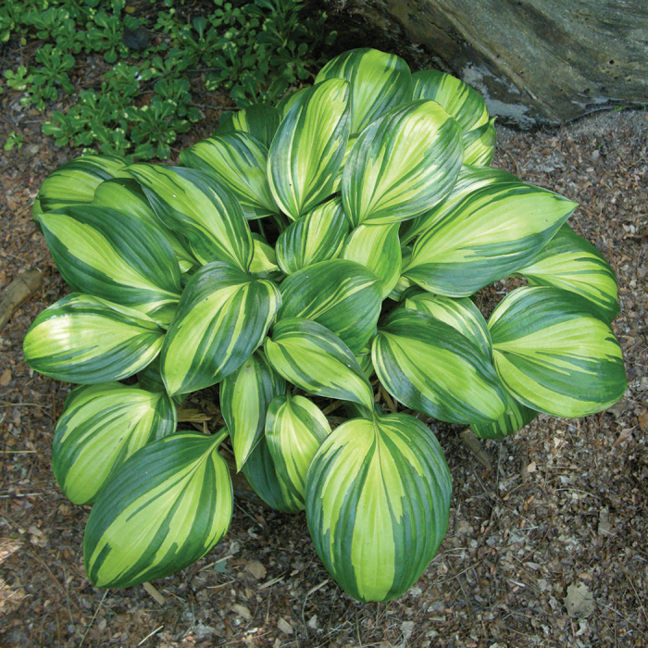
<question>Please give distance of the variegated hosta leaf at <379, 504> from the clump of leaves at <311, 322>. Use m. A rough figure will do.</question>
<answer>0.20 metres.</answer>
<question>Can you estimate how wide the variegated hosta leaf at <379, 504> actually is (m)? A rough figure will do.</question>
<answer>0.15 metres.</answer>
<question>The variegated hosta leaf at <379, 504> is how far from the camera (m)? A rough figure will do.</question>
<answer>0.76 metres.</answer>
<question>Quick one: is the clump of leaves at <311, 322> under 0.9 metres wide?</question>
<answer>Yep.</answer>
